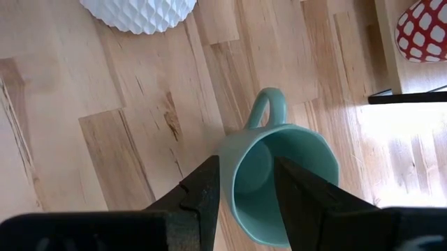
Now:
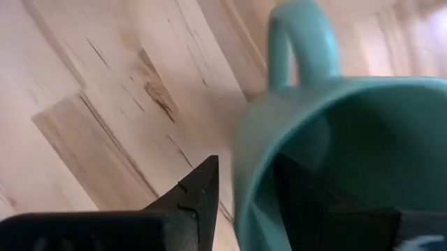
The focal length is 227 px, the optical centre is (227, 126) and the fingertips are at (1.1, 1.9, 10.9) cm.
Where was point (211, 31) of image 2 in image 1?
[213, 90]
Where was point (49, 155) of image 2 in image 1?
[81, 147]
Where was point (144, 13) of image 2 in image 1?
[176, 71]
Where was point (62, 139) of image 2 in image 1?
[95, 137]
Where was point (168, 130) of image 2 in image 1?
[172, 146]
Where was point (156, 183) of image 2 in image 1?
[154, 184]
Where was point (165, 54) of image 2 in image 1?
[183, 97]
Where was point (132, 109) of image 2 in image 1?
[151, 127]
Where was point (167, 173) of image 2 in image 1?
[164, 177]
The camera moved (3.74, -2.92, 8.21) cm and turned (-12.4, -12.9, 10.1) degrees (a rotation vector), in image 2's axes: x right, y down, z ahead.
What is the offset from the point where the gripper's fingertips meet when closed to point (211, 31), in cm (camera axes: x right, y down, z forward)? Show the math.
Match in image 1: (213, 90)
Lens distortion: small
Without the rotation = (213, 90) rotated by (12.4, 12.9, -10.1) degrees = (254, 35)
Disparity in x = 254 - 211 = 43 px
Pixels from centre = 254 - 227 = 27 px
Depth = (focal length · move right - pixels from centre · move ahead) / disparity = (227 · 3.74 - 27 · 8.21) / 43 = (848.98 - 221.67) / 43 = 627.31 / 43 = 14.6 cm
Right of the camera = (x - centre x) · depth / focal length = (211 - 227) · 14.6 / 227 = -1.0 cm
Down from the camera = (y - centre y) · depth / focal length = (31 - 126) · 14.6 / 227 = -6.1 cm
From the fingertips = (right, down, depth) - fingertips = (-1.0, -6.1, 14.6) - (1.1, 1.9, 10.9) = (-2.1, -8.0, 3.7) cm
Between the fingers? no
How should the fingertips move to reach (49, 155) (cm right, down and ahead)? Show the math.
Match in image 1: (81, 147)
Lens distortion: small
Without the rotation = (81, 147) rotated by (12.4, 12.9, -10.1) degrees = (147, 116)
Disparity in x = 147 - 49 = 98 px
Pixels from centre = 147 - 227 = -80 px
Depth = (focal length · move right - pixels from centre · move ahead) / disparity = (227 · 3.74 - (-80) · 8.21) / 98 = (848.98 - (-656.8)) / 98 = 1505.78 / 98 = 15.4 cm
Right of the camera ≈ -12.3 cm
Down from the camera ≈ 2.0 cm
From the fingertips = (right, down, depth) - fingertips = (-12.3, 2.0, 15.4) - (1.1, 1.9, 10.9) = (-13.4, 0.1, 4.5) cm
Between the fingers? no
